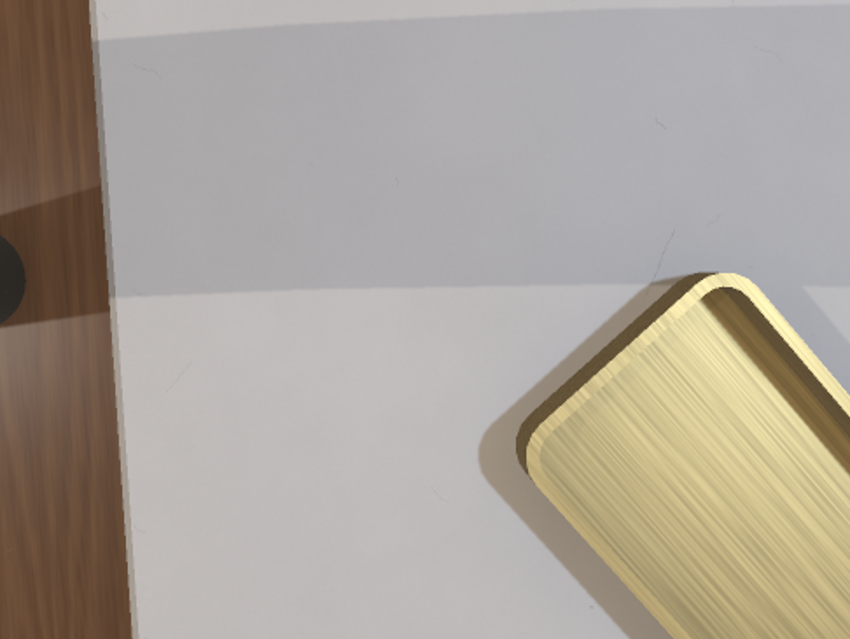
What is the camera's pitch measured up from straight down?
4°
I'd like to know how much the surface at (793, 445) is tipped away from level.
0°
